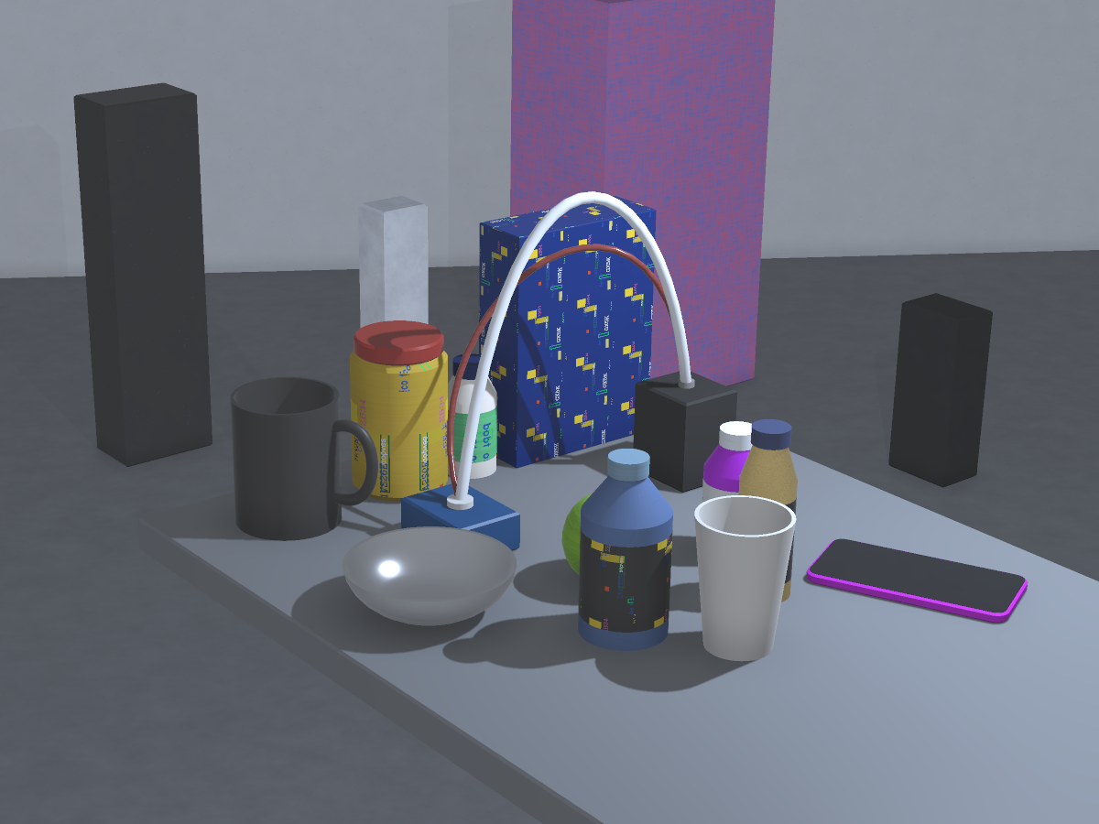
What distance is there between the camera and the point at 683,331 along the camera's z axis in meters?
1.740

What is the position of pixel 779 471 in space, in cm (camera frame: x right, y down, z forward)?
(17.1, 4.5, 154.1)

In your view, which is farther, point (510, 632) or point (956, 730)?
point (510, 632)

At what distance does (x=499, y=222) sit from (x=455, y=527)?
0.993 ft

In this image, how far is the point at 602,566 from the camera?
1483 mm

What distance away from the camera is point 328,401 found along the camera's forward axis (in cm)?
169.7

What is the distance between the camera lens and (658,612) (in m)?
1.501

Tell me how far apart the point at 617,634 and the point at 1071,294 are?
12.641ft

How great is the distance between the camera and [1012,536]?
377.0cm

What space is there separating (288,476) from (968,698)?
559 mm

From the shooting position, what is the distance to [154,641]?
3.334 m

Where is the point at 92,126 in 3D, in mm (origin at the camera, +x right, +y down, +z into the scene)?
(-838, -522, 3793)

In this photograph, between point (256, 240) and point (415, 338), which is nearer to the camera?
point (415, 338)

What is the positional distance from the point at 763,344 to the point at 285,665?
1806mm

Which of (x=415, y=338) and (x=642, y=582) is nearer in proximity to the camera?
(x=642, y=582)

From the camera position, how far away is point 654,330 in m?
4.269

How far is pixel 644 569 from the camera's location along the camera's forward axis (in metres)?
1.481

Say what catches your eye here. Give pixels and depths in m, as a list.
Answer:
- box (567, 331): 1.804 m
- bowl (429, 573): 1.597 m
